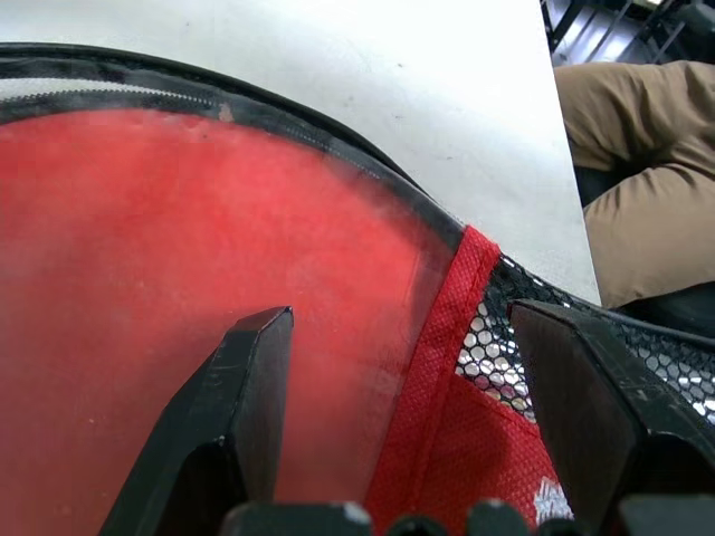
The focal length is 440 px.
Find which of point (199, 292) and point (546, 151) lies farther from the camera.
point (546, 151)
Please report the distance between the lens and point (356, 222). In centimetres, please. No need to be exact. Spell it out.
thirteen centimetres
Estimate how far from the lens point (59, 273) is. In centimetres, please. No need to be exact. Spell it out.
ten centimetres
